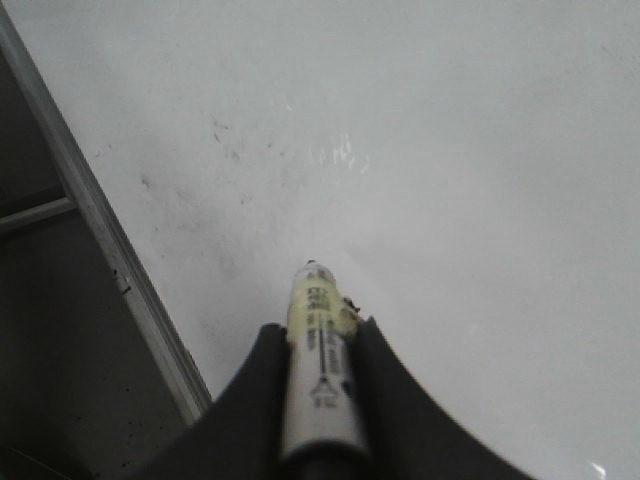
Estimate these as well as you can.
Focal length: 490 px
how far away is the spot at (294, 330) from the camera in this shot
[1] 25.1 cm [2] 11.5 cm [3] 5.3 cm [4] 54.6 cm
2
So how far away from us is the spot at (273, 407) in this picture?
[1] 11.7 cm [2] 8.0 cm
2
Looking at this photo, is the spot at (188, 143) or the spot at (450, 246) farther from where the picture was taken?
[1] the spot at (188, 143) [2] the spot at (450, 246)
1
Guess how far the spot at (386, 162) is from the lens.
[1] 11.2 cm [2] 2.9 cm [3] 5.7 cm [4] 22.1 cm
4
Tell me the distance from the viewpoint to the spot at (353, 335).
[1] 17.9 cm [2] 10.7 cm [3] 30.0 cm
2
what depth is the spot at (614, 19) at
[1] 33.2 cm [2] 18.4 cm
2
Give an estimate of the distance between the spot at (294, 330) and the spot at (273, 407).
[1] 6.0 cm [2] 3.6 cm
2
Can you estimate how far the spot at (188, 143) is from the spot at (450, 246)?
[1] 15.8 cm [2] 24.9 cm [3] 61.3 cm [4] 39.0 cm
1
